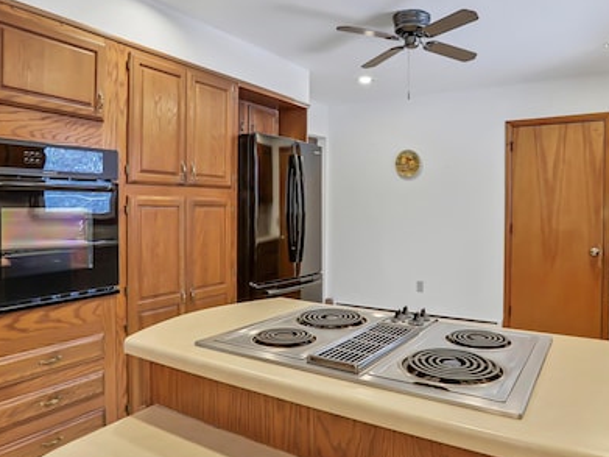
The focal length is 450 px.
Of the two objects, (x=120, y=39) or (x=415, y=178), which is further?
(x=415, y=178)

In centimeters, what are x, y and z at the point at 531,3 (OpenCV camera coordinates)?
(133, -131, 246)

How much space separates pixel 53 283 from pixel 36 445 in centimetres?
74

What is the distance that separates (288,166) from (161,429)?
2.33 m

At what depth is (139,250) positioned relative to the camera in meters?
2.60

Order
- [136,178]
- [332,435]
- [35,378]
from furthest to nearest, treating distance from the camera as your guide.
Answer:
1. [136,178]
2. [35,378]
3. [332,435]

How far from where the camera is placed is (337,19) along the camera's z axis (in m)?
2.80

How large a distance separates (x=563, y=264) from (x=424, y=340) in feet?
11.2

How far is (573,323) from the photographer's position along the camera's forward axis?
4003 millimetres

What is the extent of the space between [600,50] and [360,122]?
8.41 feet

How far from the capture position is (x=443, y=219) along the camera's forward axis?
4.66 m

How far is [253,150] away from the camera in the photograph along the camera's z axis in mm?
3158

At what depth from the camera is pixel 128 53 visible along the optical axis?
8.30 ft

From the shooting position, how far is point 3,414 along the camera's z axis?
2.07m

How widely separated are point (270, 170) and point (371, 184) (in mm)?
2134

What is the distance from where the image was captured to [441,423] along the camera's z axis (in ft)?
2.76

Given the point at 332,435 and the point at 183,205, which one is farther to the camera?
the point at 183,205

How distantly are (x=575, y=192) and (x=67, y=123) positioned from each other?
4.04 m

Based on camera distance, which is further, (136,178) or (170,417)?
(136,178)

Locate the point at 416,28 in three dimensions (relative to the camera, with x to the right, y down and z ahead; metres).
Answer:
(0.68, -1.20, 2.60)

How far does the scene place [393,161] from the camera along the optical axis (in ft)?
16.3

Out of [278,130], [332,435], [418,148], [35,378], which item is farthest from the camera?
[418,148]

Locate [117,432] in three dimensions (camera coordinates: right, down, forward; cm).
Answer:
(-52, 57, 133)
